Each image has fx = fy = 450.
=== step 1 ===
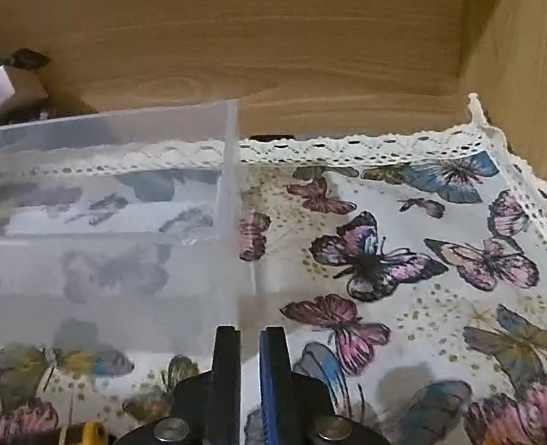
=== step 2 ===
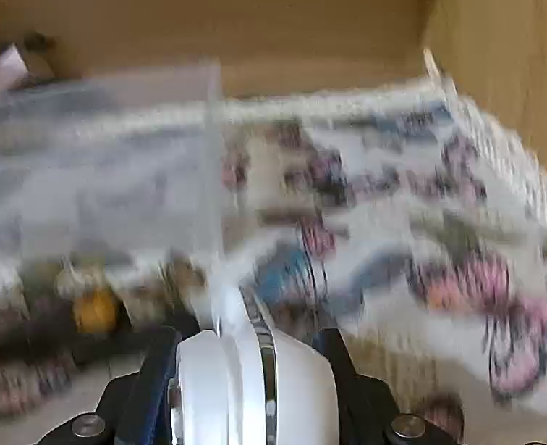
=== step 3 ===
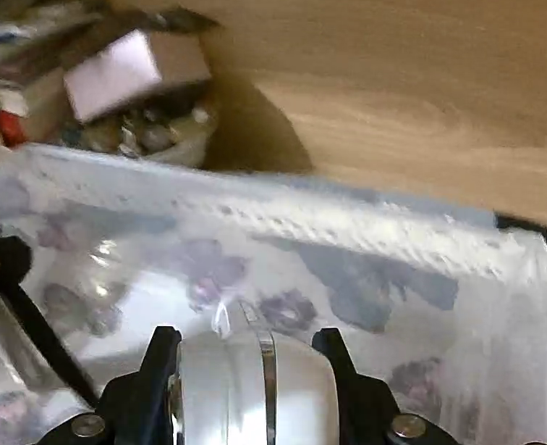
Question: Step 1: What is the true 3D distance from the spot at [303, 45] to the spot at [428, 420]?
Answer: 354 mm

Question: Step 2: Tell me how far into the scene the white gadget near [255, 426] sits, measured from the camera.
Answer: 75 mm

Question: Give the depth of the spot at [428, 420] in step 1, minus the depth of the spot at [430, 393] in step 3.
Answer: -28 mm

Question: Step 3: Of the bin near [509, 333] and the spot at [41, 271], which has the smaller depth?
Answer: The bin near [509, 333]

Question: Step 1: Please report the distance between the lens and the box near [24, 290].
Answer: 180 mm

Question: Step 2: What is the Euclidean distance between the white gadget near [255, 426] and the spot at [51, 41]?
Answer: 514 mm

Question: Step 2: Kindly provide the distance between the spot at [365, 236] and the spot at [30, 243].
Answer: 207 mm

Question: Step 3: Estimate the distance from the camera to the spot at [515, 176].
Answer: 280 mm

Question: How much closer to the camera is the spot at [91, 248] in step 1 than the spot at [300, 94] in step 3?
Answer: 136 mm

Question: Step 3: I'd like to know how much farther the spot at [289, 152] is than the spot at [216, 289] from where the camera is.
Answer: 103 mm

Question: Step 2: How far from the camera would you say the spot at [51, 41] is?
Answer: 445 mm

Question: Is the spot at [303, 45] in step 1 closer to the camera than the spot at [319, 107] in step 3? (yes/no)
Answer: No

